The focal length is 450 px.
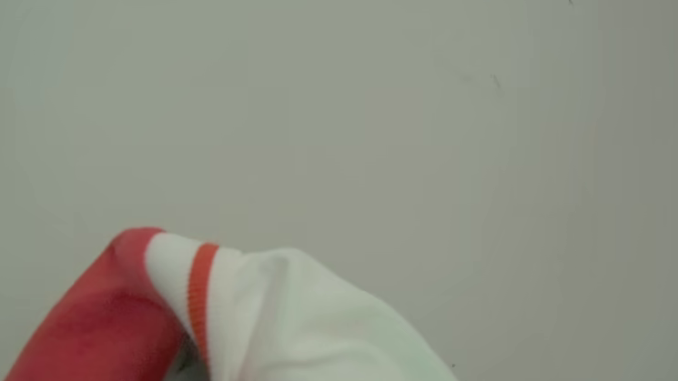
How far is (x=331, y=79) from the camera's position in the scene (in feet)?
1.310

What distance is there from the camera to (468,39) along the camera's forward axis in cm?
43.7

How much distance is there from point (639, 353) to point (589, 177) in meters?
0.193

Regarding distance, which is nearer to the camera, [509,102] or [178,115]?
[178,115]

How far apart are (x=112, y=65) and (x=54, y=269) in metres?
0.174

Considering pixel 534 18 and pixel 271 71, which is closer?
pixel 271 71

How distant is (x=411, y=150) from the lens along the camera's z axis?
43.2 cm

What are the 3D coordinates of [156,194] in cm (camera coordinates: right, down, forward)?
(-15.4, 0.1, 35.7)

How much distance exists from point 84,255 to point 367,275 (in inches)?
10.23

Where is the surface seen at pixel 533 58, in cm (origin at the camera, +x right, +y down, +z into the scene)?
(16.3, -11.1, 44.7)

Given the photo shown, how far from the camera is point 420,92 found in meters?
0.428

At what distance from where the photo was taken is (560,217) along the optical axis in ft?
1.465

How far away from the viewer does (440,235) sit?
1.483ft

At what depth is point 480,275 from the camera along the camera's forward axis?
1.539 feet

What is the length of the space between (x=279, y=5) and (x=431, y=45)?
0.445 feet

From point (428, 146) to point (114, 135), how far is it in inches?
10.79

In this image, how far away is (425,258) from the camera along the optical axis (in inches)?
17.75

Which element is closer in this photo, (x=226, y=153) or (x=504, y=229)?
(x=226, y=153)

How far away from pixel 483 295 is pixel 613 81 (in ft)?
0.706

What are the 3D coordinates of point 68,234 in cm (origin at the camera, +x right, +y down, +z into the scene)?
(-22.5, 3.2, 33.4)

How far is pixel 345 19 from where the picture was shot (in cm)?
39.8
